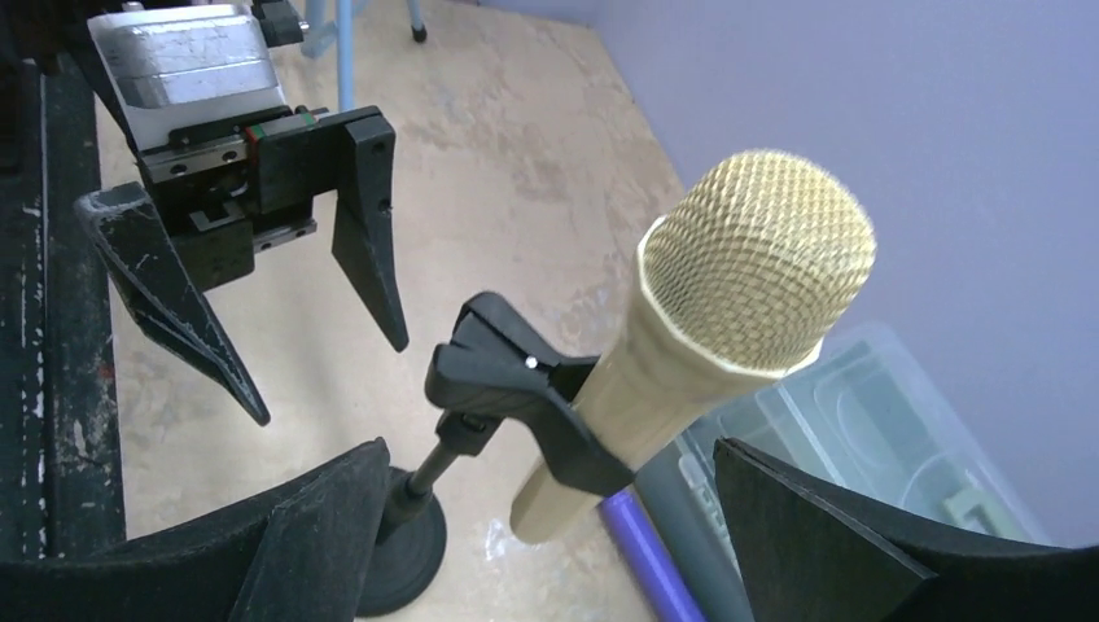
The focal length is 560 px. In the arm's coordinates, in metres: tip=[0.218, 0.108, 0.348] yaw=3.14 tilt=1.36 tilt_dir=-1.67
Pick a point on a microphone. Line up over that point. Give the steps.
Microphone: pixel (753, 262)
Going straight down, the gripper lands at: (362, 614)
Error right in the picture ≈ 0.015 m
Error up in the picture ≈ 0.018 m
Picture right, in the arm's axes = (cos(yaw), sin(yaw)) = (cos(3.14), sin(3.14)) = (-1.000, 0.002)
Picture up, in the arm's axes = (-sin(yaw), cos(yaw)) = (-0.002, -1.000)
Move = error right × picture right + error up × picture up = 0.015 × (-1.000, 0.002) + 0.018 × (-0.002, -1.000) = (-0.015, -0.018) m
New position = tip + move = (0.218, 0.108) + (-0.015, -0.018) = (0.203, 0.090) m
Length of the move = √((-0.015)² + (-0.018)²) = 0.023 m
Lined up to begin with (within 0.02 m)? 0.023 ≥ 0.02, so no
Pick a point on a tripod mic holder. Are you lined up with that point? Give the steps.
Tripod mic holder: pixel (502, 376)
Going straight down, the gripper lands at: (362, 614)
Error right in the picture ≈ -0.006 m (measured in the arm's xy plane; from this camera angle, the point appears right of the landing spot)
Error up in the picture ≈ 0.034 m
Picture right, in the arm's axes = (cos(yaw), sin(yaw)) = (cos(3.14), sin(3.14)) = (-1.000, 0.002)
Picture up, in the arm's axes = (-sin(yaw), cos(yaw)) = (-0.002, -1.000)
Move = error right × picture right + error up × picture up = -0.006 × (-1.000, 0.002) + 0.034 × (-0.002, -1.000) = (0.006, -0.034) m
New position = tip + move = (0.218, 0.108) + (0.006, -0.034) = (0.224, 0.074) m
Length of the move = √(0.006² + (-0.034)²) = 0.035 m
Lined up (within 0.02 m)? 0.035 ≥ 0.02, so no
